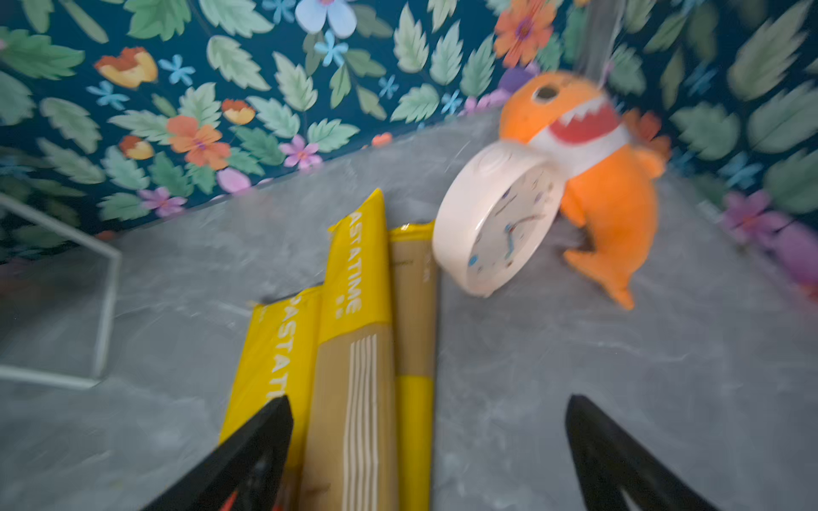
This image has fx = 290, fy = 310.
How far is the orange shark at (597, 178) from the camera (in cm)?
25.9
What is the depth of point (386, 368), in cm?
22.2
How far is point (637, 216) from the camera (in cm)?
24.4
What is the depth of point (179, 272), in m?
0.394
